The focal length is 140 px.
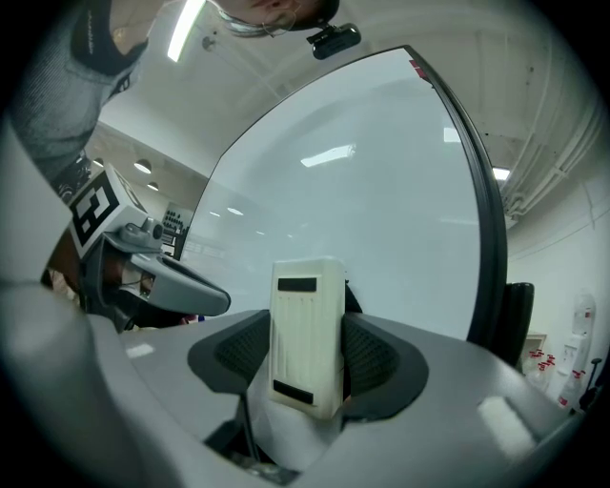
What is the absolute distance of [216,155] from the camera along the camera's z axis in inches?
98.17

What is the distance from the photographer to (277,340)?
0.089m

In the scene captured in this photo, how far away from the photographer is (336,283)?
8.6 centimetres

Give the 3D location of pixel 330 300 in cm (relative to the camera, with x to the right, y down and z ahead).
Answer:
(1.5, 3.7, 8.4)

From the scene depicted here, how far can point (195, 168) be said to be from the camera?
2.264m

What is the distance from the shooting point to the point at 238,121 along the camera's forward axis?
233.2 cm

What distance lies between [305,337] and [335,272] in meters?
0.047

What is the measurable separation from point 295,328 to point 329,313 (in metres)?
0.026

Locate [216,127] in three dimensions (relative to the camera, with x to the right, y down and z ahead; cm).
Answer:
(-178.8, -229.5, 218.0)

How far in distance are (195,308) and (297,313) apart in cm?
9.0

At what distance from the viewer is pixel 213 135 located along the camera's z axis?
223.9 cm

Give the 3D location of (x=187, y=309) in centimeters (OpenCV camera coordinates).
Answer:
(-9.8, 5.7, 9.2)

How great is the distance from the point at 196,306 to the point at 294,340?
88 mm

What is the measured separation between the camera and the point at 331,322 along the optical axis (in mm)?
79

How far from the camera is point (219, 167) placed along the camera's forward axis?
79.2 centimetres

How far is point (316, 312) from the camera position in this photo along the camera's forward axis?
0.084m
